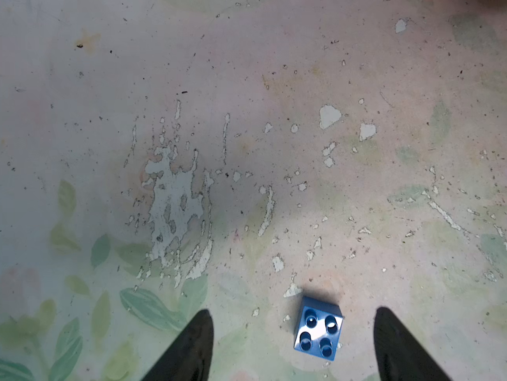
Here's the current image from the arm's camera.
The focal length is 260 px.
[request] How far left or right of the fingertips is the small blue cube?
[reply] right 0.025 metres
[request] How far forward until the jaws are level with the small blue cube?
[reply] 0.072 metres
